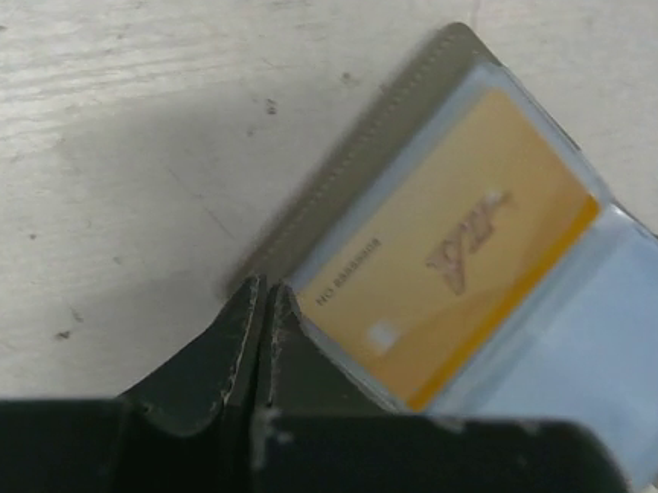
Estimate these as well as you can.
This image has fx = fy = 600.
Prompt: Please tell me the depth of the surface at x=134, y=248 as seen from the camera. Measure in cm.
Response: 16.3

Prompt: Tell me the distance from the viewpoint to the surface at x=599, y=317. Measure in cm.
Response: 19.8

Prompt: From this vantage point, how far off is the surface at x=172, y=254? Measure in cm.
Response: 16.6

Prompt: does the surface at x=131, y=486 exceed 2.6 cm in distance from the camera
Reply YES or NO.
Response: YES

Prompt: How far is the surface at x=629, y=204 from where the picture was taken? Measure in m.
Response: 0.207

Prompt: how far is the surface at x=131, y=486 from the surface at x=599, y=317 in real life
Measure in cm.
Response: 18.7

